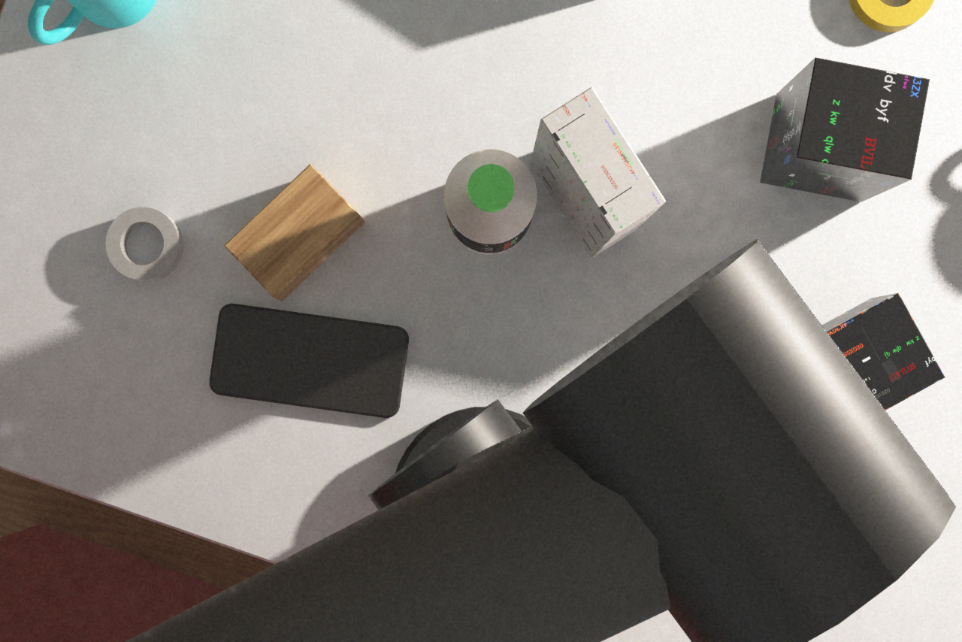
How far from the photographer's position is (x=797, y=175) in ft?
3.464

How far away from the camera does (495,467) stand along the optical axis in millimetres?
526

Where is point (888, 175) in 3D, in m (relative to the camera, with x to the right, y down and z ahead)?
(0.269, -0.096, 0.988)

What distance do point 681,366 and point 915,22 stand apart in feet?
2.418

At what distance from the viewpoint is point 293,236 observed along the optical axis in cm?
106.9

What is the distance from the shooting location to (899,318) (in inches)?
40.99

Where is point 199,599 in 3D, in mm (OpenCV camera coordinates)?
(-316, 312, 1682)

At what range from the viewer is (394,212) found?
1118 mm

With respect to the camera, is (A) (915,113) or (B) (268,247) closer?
(A) (915,113)

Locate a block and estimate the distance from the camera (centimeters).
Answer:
(294, 233), 106.9 centimeters

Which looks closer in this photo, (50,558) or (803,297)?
(803,297)

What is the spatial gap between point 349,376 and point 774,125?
36.3 centimetres

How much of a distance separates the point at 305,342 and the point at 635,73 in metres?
0.317

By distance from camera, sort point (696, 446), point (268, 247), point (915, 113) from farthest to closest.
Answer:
point (268, 247) → point (915, 113) → point (696, 446)

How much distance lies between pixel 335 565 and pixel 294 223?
22.09 inches

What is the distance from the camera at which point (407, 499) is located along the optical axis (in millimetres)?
548

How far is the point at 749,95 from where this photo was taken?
1121 mm

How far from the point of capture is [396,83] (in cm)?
112.1
